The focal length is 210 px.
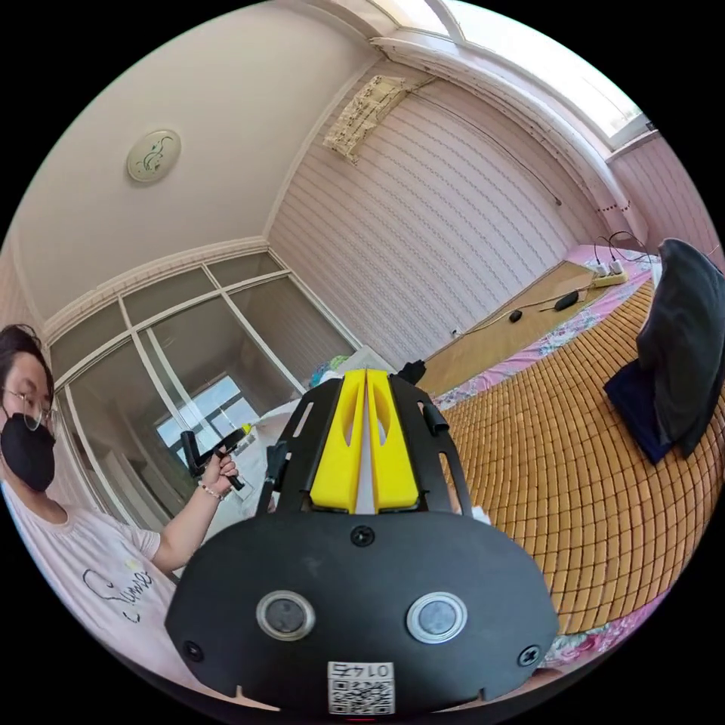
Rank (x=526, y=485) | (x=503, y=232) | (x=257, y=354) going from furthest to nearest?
1. (x=257, y=354)
2. (x=503, y=232)
3. (x=526, y=485)

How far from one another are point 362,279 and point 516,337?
1.354 meters

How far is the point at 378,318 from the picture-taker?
1878 millimetres

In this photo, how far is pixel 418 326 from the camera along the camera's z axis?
173.2 centimetres

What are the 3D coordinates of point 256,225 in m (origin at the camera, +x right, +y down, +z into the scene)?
(-1.144, -1.537, 1.771)

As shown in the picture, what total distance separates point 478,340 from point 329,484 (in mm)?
1331

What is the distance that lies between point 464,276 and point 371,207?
90.6cm

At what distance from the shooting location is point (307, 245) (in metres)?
1.839

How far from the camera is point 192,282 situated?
1.377m

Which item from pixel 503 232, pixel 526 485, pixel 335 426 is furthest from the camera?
pixel 503 232

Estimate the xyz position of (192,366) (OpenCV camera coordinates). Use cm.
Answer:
(-115.2, -2.9, 114.7)

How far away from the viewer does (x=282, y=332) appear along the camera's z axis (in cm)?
175.7

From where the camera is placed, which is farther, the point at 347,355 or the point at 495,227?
the point at 347,355

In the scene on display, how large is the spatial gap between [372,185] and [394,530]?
1.962 meters

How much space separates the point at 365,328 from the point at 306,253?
97.5 cm

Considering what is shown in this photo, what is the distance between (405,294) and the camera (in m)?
1.652

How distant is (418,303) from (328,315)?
91.0 centimetres

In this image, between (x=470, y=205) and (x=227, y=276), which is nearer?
(x=470, y=205)

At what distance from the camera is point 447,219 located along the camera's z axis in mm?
1214

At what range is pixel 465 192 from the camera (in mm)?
1050

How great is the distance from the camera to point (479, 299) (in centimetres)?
138.4

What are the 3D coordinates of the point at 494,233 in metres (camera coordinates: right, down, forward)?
(0.884, -0.932, 1.109)

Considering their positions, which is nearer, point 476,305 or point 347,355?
point 476,305
